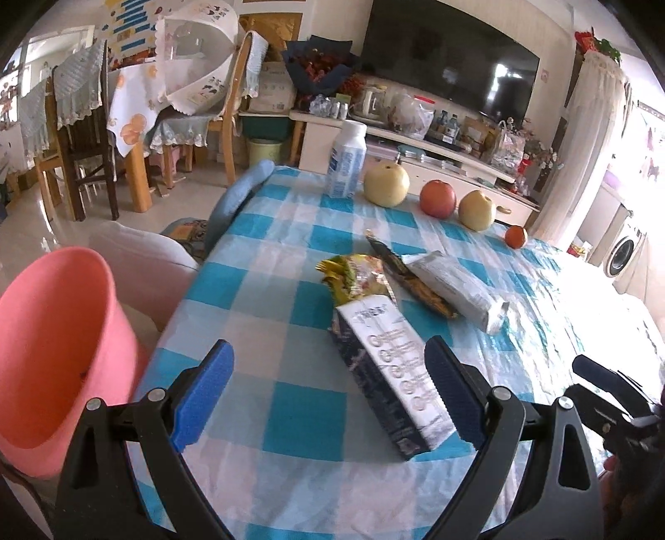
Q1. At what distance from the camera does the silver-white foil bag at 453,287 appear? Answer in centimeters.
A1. ~25.3 centimeters.

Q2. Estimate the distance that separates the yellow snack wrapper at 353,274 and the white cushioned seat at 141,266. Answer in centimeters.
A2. ~25.0 centimeters.

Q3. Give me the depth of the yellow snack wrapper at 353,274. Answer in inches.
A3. ~8.6 inches.

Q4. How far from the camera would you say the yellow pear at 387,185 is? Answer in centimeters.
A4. ~40.4 centimeters.

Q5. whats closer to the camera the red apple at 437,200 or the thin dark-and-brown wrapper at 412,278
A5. The thin dark-and-brown wrapper.

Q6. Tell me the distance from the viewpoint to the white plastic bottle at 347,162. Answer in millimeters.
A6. ~385 millimeters.

